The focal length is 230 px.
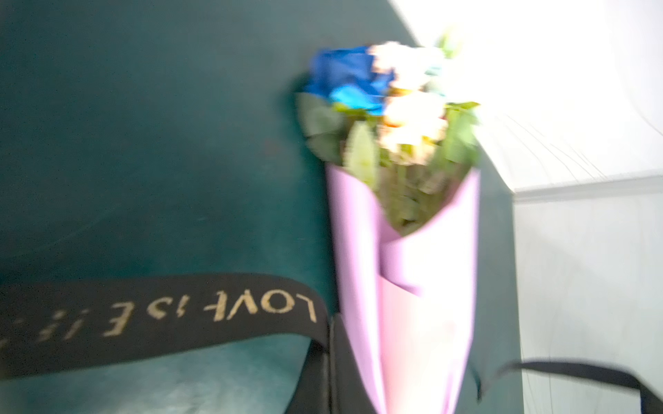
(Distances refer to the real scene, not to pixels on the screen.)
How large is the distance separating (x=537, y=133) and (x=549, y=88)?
0.111 meters

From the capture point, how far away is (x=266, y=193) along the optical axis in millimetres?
172

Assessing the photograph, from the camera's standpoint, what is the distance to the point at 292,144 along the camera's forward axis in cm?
19.3

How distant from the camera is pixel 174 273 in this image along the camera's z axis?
130 mm

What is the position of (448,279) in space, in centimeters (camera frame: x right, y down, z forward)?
(9.2, 5.4, 17.8)

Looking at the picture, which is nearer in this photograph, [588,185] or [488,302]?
[488,302]

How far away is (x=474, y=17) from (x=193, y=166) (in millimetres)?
416

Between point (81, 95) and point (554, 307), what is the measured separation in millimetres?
857

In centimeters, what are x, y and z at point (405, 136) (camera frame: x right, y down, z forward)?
(7.5, -6.1, 22.7)

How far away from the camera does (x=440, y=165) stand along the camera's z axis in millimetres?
258

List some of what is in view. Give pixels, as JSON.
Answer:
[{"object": "lettered ribbon", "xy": [180, 311]}]

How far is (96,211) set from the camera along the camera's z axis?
113mm

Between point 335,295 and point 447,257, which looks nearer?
point 447,257

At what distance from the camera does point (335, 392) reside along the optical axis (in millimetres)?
62

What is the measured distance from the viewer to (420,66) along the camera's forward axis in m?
0.238

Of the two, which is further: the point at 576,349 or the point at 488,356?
the point at 576,349

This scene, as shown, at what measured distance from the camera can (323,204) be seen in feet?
0.680

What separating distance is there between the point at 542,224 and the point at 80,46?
89.1cm
